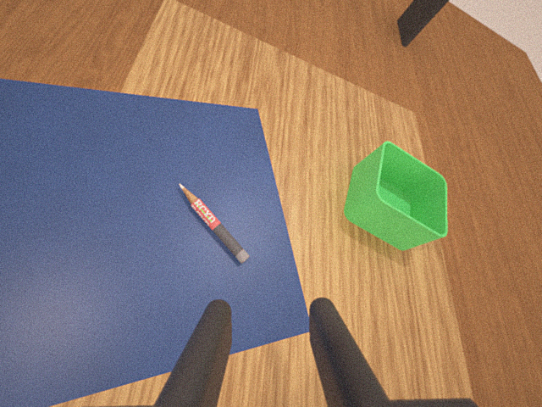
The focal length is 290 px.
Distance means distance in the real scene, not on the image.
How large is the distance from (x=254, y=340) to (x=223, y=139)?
0.896 feet

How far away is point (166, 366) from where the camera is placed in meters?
0.28

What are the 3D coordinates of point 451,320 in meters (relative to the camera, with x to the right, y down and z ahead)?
(0.289, 0.187, 0.460)

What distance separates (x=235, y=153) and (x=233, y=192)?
0.208 ft

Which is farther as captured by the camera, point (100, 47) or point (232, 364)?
point (100, 47)

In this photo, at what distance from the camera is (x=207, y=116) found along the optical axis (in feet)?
1.41

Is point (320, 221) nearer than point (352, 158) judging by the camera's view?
Yes

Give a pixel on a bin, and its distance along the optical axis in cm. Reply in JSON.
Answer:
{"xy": [401, 192], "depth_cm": 53.7}

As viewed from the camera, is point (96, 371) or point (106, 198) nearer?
point (96, 371)

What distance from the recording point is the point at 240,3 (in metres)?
2.06

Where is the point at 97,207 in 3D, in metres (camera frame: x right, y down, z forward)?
(-0.191, 0.004, 0.318)

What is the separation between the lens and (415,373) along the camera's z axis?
15.54 inches

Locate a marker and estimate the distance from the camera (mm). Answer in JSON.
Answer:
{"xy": [216, 226], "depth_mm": 351}

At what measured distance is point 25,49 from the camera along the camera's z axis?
1.28 metres

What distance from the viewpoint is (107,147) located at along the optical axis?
1.149 ft

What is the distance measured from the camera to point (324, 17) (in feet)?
8.12

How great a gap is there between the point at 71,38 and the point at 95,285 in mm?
1625

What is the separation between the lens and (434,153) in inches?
90.23

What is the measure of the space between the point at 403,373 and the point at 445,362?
0.283ft
